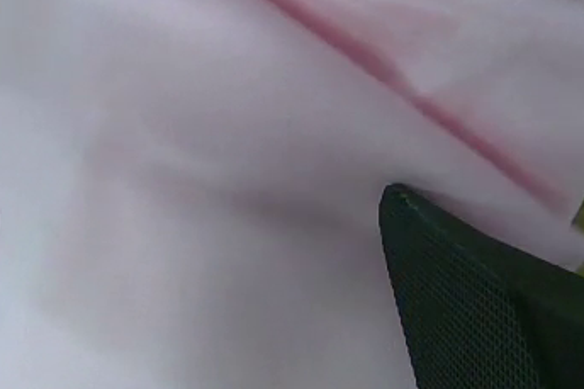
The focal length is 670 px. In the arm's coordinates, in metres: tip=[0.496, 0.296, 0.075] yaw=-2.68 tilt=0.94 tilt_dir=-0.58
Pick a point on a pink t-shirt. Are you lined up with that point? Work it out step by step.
Pink t-shirt: pixel (78, 11)
Where the gripper would land, going straight down: (240, 181)
Error right in the picture ≈ -0.049 m
Error up in the picture ≈ 0.045 m
Picture right, in the arm's axes = (cos(yaw), sin(yaw)) = (cos(-2.68), sin(-2.68)) = (-0.895, -0.445)
Picture up, in the arm's axes = (-sin(yaw), cos(yaw)) = (0.445, -0.895)
Move = error right * picture right + error up * picture up = -0.049 * (-0.895, -0.445) + 0.045 * (0.445, -0.895) = (0.064, -0.018) m
Goal = tip + move = (0.496, 0.296) + (0.064, -0.018) = (0.560, 0.278) m
Length of the move = sqrt(0.064^2 + (-0.018)^2) = 0.066 m
Lined up (within 0.02 m)? 0.066 >= 0.02, so no
